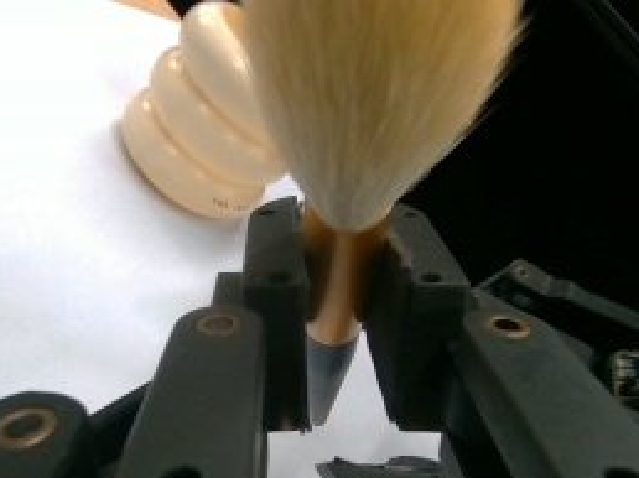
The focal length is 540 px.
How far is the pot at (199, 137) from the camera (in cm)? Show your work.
Actual span ≈ 10.1 cm
Edge pixels: (172, 47), (223, 218)
Apparent span = √((223 - 172)² + (218 - 47)²) = 178 px
Depth = focal length × actual span / apparent span = 540 × 10.1 / 178 = 30.6 cm
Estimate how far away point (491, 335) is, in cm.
7.5
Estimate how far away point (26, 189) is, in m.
0.255
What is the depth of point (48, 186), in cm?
26.7
